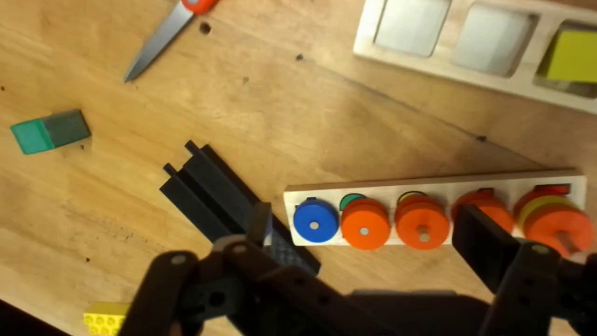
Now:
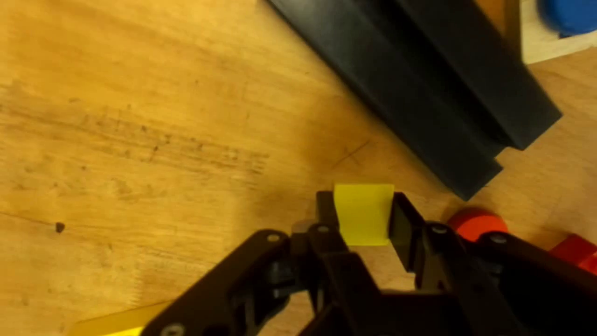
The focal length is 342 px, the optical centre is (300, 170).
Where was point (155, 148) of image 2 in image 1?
[126, 237]
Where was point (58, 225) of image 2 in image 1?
[87, 258]
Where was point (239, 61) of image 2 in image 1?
[161, 209]
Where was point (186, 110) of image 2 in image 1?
[139, 224]
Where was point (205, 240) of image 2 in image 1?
hidden
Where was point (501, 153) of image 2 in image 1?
hidden
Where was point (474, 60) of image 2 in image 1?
hidden
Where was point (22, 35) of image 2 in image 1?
[72, 182]
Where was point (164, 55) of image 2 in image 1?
[129, 200]
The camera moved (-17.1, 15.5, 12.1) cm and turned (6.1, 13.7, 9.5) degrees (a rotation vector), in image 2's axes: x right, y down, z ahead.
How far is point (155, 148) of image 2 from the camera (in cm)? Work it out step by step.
Match in image 1: (126, 237)
Lens distortion: small
Without the rotation = (126, 237) rotated by (-6.1, -13.7, -9.5) degrees = (18, 333)
Shift in y = 333 - 148 = 185 px
Pixels from centre = 333 - 170 = 163 px
Depth = (focal length · move down - pixels from centre · move ahead) / shift = (342 · 15.5 - 163 · 12.1) / 185 = (5301 - 1972.3) / 185 = 3328.7 / 185 = 18.0 cm
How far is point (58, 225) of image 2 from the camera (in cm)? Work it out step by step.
Match in image 1: (87, 258)
Lens distortion: small
Without the rotation = (87, 258) rotated by (-6.1, -13.7, -9.5) degrees = (-36, 373)
Shift in y = 373 - 225 = 148 px
Pixels from centre = 373 - 170 = 203 px
Depth = (focal length · move down - pixels from centre · move ahead) / shift = (342 · 15.5 - 203 · 12.1) / 148 = (5301 - 2456.3) / 148 = 2844.7 / 148 = 19.2 cm
